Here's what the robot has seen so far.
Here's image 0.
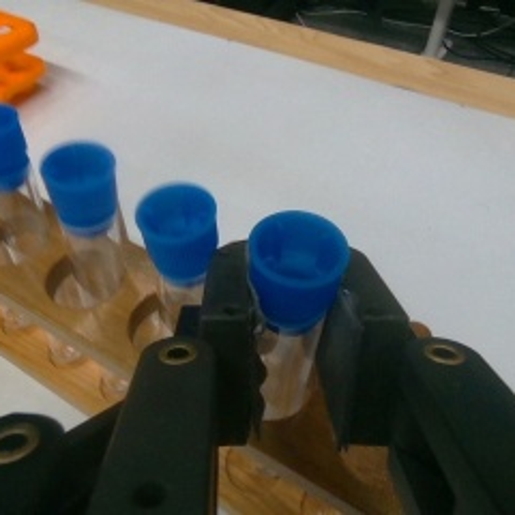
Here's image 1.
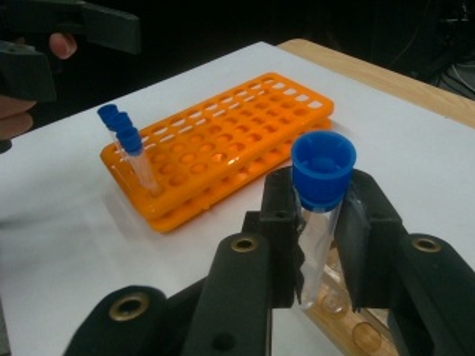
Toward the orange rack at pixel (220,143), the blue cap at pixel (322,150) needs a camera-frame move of 8 cm left, 3 cm up and 27 cm forward.
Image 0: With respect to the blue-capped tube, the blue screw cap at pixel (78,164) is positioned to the left in the frame.
